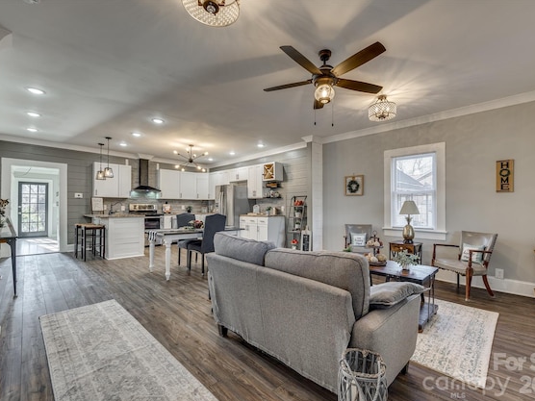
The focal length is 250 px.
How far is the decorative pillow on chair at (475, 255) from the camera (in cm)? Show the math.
Edge pixels: (461, 252), (483, 255)
True span: about 32.0 cm
Apparent span = sqrt((483 - 461)^2 + (255 - 252)^2) = 22 px
Distance = focal length * true span / apparent span = 250 * 32.0 / 22 = 363.6 cm
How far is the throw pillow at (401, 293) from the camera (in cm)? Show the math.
Edge pixels: (370, 290), (427, 290)
True span: about 36.1 cm
Apparent span = 427 - 370 = 57 px
Distance = focal length * true span / apparent span = 250 * 36.1 / 57 = 158.3 cm
